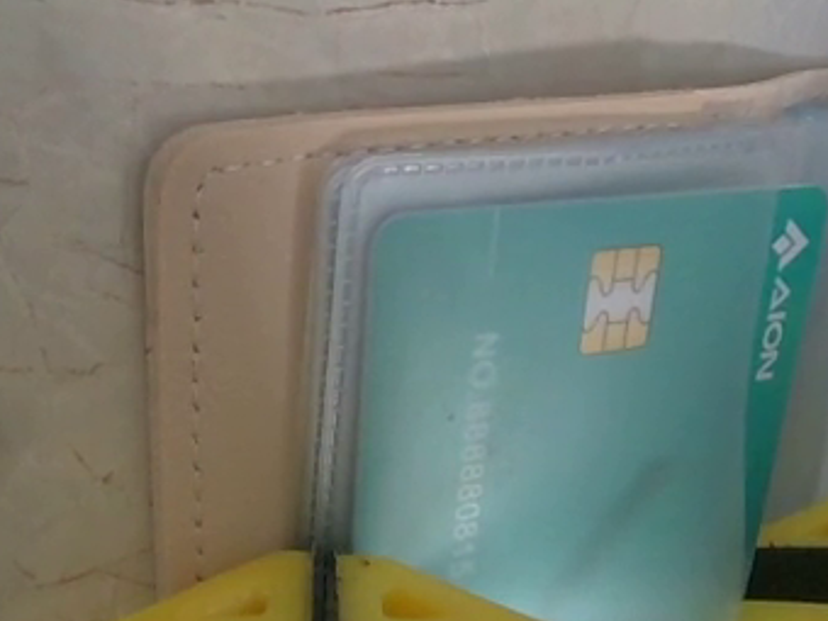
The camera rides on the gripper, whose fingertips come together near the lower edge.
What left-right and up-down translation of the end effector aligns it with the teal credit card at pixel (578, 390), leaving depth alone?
right: 0.026 m / up: 0.016 m

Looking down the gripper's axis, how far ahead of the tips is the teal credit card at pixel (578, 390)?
0.014 m

